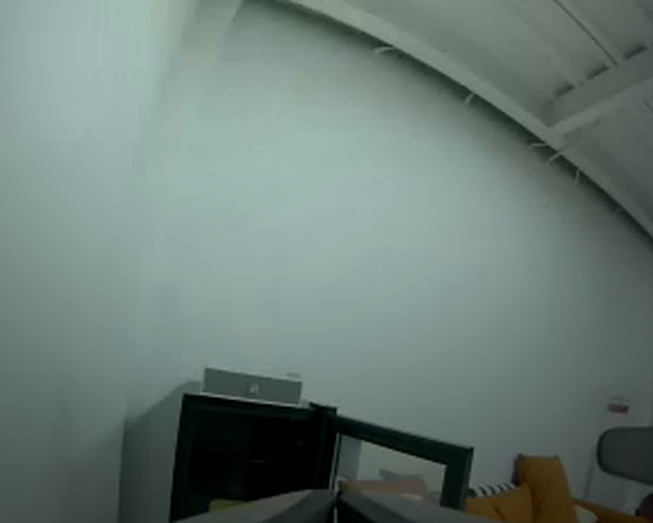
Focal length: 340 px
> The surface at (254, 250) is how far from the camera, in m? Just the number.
1.22
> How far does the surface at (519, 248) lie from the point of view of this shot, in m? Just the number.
1.83
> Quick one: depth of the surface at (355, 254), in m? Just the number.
1.38
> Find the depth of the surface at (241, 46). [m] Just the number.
1.44
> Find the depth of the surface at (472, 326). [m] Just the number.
1.54
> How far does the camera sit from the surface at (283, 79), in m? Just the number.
1.48
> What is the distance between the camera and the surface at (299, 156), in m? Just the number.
1.40
